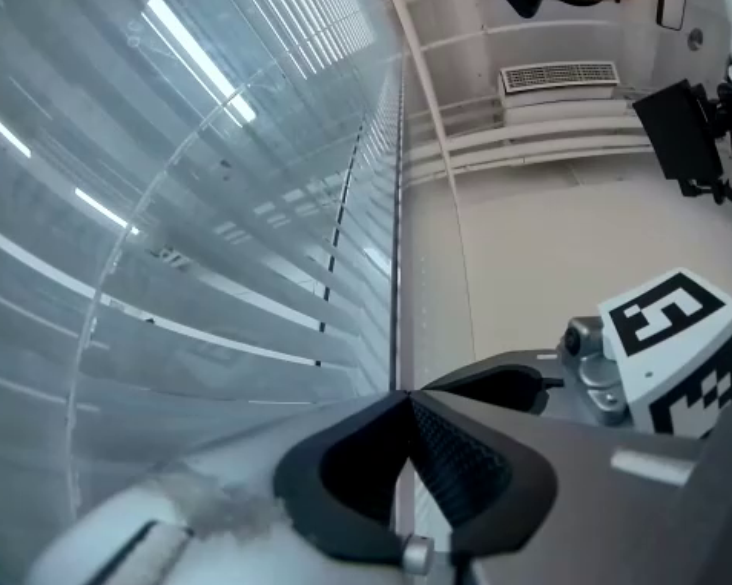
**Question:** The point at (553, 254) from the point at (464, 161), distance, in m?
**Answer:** Roughly 1.181 metres.

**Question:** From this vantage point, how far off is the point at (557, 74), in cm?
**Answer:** Roughly 99.2 centimetres.

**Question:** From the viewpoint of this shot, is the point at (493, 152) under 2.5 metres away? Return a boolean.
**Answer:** True

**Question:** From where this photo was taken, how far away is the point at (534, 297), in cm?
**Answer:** Roughly 157.6 centimetres.

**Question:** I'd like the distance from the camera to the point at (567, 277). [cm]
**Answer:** Roughly 147.2 centimetres.

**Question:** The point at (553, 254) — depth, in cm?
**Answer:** Roughly 158.1 centimetres.

